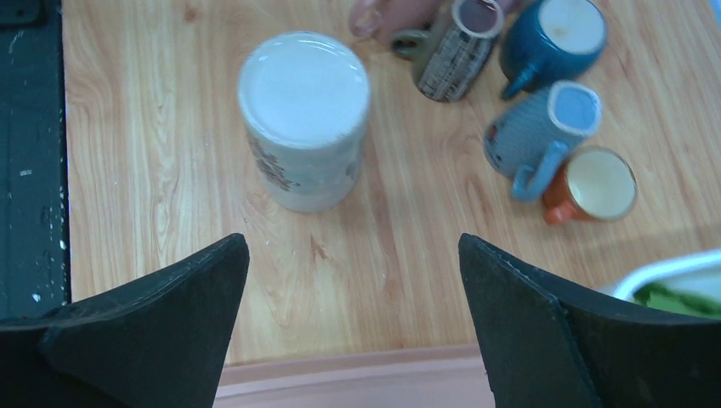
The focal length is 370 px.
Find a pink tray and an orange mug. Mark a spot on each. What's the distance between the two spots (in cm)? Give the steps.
Pink tray: pixel (422, 377), depth ≈ 29.6 cm
Orange mug: pixel (592, 191), depth ≈ 30.4 cm
Offset across the image ≈ 21.0 cm
Depth offset = 30.4 − 29.6 = 0.8 cm
Total distance = √(offset across the image² + depth offset²) = √(21.0² + 0.8²) = 21.0 cm
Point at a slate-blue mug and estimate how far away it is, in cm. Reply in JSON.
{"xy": [552, 48], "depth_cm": 32.1}
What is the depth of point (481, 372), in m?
0.30
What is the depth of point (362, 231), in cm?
33.1
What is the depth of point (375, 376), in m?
0.29
